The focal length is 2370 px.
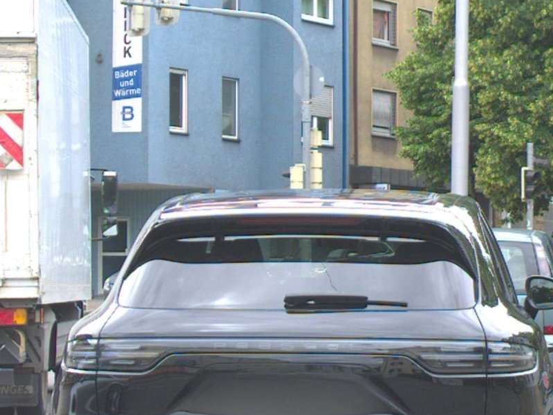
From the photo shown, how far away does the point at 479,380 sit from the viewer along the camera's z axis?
8.22 m

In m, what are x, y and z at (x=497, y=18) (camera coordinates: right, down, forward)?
(4.58, -3.88, 49.16)

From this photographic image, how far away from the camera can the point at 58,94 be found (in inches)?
666

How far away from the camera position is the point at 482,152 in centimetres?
4550

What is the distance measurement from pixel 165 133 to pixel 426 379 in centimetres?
5073

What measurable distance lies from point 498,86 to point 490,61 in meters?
1.76

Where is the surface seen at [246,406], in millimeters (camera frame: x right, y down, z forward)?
(-104, 679, 8127)

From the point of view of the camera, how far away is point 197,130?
60.0 meters

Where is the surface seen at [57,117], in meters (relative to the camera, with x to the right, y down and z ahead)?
(-1.54, -0.63, 16.74)

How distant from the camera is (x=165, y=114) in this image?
5876cm

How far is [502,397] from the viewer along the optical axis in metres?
8.08

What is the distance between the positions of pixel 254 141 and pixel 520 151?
16.5 m

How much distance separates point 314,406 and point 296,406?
6 cm

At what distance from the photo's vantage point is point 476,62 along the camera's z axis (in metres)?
49.2

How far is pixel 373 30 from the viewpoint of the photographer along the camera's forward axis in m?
67.4

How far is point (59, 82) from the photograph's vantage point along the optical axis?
17125mm

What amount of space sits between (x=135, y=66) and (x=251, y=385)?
51.2 meters
